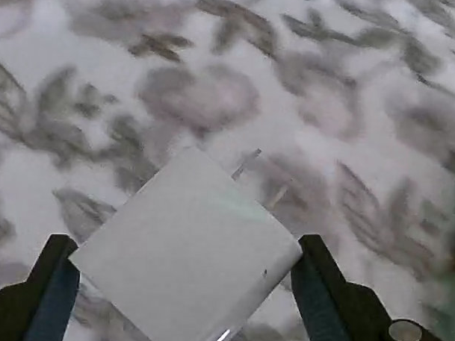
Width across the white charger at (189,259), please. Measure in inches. 1.6
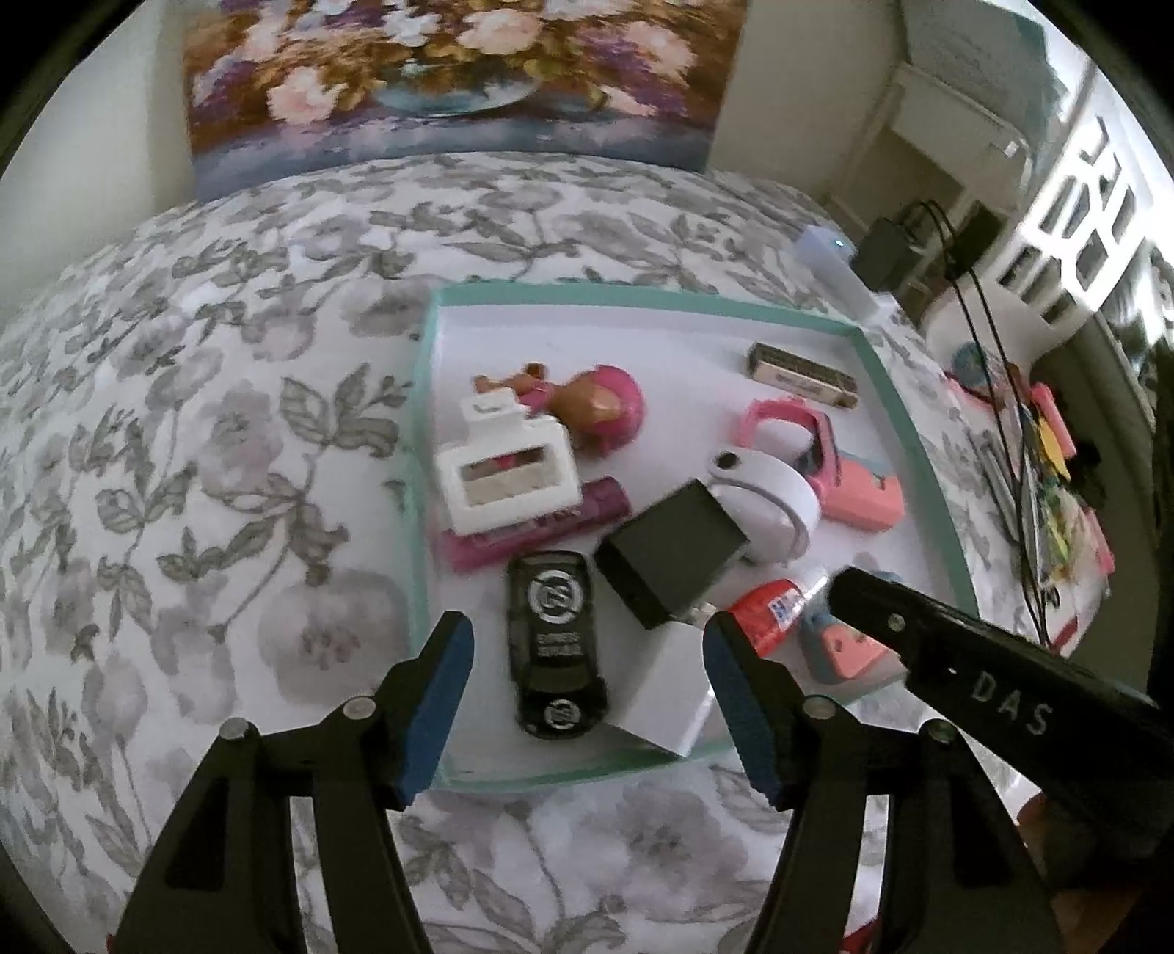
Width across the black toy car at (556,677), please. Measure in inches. 1.2
